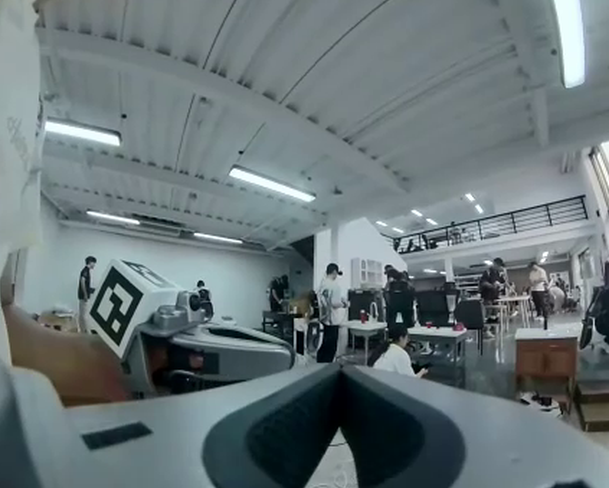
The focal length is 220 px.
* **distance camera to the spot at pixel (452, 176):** 2.70 metres.
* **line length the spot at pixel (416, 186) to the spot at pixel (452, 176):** 0.60 metres.
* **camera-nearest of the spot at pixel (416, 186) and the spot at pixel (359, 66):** The spot at pixel (359, 66).
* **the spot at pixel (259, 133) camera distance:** 2.45 metres.
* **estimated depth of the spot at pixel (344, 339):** 4.09 metres.
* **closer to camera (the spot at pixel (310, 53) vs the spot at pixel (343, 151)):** The spot at pixel (310, 53).
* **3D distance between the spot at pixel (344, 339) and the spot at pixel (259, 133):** 3.85 metres.
